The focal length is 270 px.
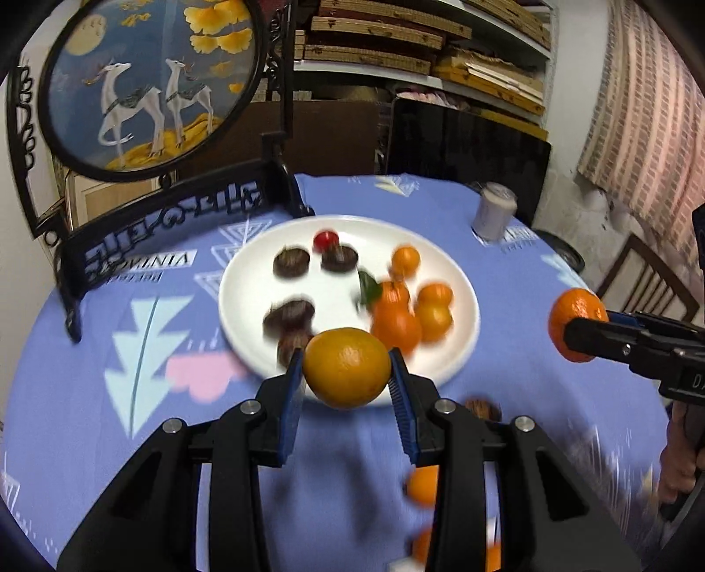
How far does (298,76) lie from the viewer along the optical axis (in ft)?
2.758

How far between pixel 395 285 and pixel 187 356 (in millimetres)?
207

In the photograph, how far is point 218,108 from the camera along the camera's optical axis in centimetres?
26.3

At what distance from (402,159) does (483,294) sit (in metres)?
0.875

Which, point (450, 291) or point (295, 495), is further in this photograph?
point (450, 291)

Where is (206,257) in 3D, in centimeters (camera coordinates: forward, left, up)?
(32.3, 18.9, 4.0)

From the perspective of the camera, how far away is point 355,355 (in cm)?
10.2

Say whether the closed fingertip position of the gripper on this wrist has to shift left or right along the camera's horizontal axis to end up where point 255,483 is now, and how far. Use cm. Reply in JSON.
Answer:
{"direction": "left", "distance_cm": 2.3}

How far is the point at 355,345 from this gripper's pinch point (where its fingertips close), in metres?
0.029

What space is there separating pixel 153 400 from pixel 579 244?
1.756 m

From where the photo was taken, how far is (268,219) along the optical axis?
0.409 metres

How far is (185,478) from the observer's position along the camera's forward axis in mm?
49

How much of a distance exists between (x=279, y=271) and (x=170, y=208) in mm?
187

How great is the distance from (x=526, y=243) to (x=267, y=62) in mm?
525

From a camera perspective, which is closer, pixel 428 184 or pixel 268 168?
pixel 268 168

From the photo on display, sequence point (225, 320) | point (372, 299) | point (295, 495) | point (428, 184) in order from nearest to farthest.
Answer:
point (295, 495)
point (225, 320)
point (372, 299)
point (428, 184)

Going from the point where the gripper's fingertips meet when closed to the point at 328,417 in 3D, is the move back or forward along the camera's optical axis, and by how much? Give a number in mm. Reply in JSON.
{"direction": "forward", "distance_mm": 61}

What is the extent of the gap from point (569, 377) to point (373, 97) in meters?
1.179

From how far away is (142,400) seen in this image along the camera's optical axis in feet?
0.555

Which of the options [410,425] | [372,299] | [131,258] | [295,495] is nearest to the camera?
[410,425]

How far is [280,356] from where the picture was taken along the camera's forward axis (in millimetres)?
197

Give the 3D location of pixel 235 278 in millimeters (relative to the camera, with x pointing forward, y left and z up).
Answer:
(254, 114, 9)

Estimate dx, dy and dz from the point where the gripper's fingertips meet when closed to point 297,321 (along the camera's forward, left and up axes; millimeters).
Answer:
(87, 42, 7)

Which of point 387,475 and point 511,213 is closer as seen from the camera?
point 387,475

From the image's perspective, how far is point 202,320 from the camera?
246mm

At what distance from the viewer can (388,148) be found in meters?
0.986

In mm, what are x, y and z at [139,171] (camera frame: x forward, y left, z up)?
(232, 254, 141)
